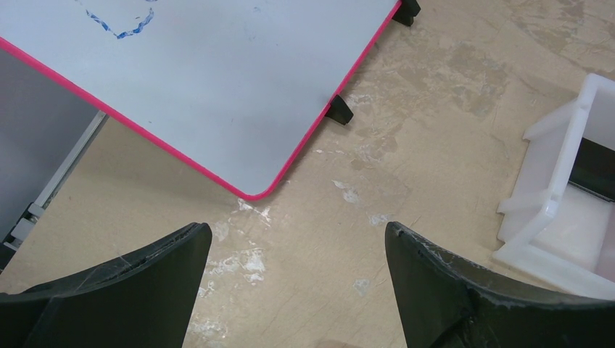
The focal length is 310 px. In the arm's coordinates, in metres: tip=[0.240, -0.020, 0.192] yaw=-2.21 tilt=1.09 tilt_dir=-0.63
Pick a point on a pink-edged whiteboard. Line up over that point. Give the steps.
Pink-edged whiteboard: pixel (218, 74)
Where the gripper would land: (306, 245)
Error right in the picture ≈ -0.072 m
Error up in the picture ≈ 0.135 m
Picture right, in the arm's axes = (cos(yaw), sin(yaw)) = (cos(-2.21), sin(-2.21)) = (-0.597, -0.803)
Picture up, in the arm's axes = (-sin(yaw), cos(yaw)) = (0.803, -0.597)
Move = error right * picture right + error up * picture up = -0.072 * (-0.597, -0.803) + 0.135 * (0.803, -0.597) = (0.151, -0.023) m
Goal = tip + move = (0.240, -0.020) + (0.151, -0.023) = (0.391, -0.043) m
Distance to move = sqrt(0.151^2 + (-0.023)^2) = 0.153 m
Lined up before moving (within 0.02 m)? 0.153 >= 0.02, so no
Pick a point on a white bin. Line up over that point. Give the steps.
White bin: pixel (556, 233)
Where the gripper would land: (306, 245)
Error right in the picture ≈ 0.260 m
Error up in the picture ≈ 0.011 m
Picture right, in the arm's axes = (cos(yaw), sin(yaw)) = (cos(-2.21), sin(-2.21)) = (-0.597, -0.803)
Picture up, in the arm's axes = (-sin(yaw), cos(yaw)) = (0.803, -0.597)
Move = error right * picture right + error up * picture up = 0.260 * (-0.597, -0.803) + 0.011 * (0.803, -0.597) = (-0.146, -0.215) m
Goal = tip + move = (0.240, -0.020) + (-0.146, -0.215) = (0.094, -0.235) m
Distance to move = sqrt((-0.146)^2 + (-0.215)^2) = 0.260 m
Lined up before moving (within 0.02 m)? 0.260 >= 0.02, so no
